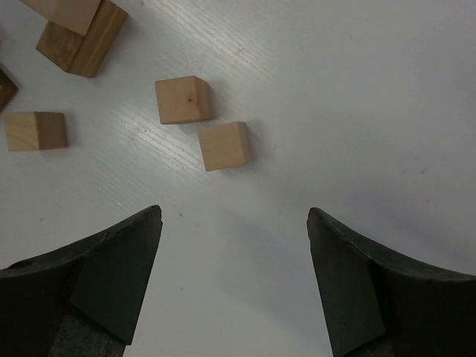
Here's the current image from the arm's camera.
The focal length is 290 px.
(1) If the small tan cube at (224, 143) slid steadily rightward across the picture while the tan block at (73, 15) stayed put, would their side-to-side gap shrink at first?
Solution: no
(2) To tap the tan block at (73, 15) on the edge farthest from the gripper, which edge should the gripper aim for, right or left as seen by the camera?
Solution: left
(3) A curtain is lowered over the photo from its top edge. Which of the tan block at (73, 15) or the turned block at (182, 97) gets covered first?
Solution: the tan block
